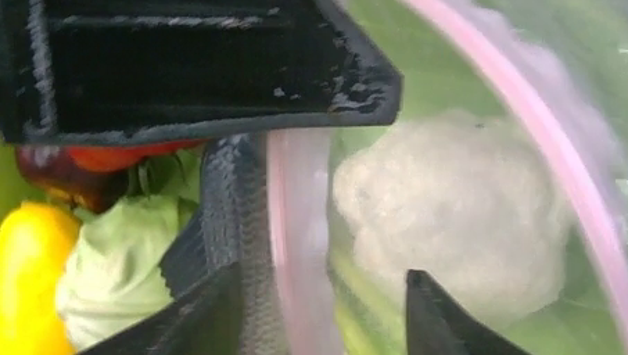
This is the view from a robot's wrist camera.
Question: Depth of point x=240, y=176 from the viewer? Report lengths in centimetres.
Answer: Approx. 28.4 centimetres.

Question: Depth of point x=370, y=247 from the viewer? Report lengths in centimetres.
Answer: Approx. 27.8 centimetres.

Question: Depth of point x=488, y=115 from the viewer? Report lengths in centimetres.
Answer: Approx. 27.8 centimetres.

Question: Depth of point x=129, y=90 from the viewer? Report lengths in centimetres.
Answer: Approx. 12.8 centimetres.

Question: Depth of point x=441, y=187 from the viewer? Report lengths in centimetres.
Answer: Approx. 25.9 centimetres.

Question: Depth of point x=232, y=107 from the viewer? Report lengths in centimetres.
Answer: Approx. 13.7 centimetres.

